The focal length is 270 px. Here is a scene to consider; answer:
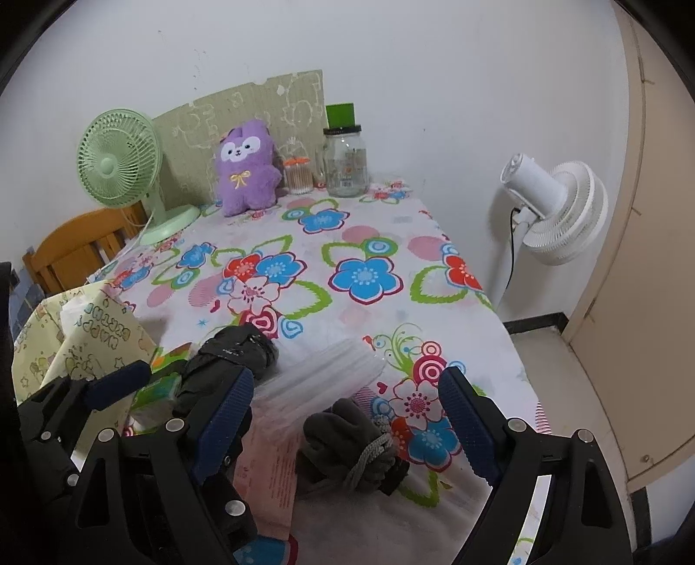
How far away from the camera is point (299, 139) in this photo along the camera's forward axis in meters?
0.542

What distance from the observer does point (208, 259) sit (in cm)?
37.4

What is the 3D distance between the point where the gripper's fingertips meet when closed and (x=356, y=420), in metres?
0.031

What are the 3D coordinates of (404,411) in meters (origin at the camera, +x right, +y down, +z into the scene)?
(0.042, 0.082, 0.177)

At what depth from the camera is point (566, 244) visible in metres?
0.418

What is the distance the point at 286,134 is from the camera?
0.531 meters

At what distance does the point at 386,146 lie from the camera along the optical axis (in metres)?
0.561

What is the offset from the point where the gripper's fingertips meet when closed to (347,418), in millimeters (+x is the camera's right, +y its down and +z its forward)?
(0, 30, 9)

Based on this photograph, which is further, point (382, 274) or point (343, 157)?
point (343, 157)

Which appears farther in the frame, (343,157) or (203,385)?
(343,157)

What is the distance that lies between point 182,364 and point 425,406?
18.8 cm

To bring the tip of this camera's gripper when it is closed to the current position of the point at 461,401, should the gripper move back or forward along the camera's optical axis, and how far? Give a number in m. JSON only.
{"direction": "back", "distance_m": 0.042}

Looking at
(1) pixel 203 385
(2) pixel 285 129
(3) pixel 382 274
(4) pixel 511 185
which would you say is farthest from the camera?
(2) pixel 285 129

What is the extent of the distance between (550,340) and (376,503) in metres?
1.316

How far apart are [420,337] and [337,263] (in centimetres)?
14.6

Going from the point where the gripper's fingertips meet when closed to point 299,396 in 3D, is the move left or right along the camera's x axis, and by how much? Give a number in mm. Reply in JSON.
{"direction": "left", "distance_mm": 35}

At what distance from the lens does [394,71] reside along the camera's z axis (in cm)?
43.6

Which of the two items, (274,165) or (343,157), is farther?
(274,165)

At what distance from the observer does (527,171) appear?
43.2 cm

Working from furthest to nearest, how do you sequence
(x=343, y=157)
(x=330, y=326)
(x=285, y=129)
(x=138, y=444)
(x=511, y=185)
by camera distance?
(x=285, y=129) > (x=511, y=185) > (x=343, y=157) > (x=330, y=326) > (x=138, y=444)

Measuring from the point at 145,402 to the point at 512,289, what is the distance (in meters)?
1.080

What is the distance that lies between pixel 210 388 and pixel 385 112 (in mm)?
627

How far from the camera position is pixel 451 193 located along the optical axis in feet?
2.097

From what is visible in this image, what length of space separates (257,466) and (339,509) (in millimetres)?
57

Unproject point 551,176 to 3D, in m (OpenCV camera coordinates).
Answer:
(0.521, -0.306, 0.472)

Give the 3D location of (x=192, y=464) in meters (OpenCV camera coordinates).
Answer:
(-0.044, 0.048, 0.057)

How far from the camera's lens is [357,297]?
0.275 meters
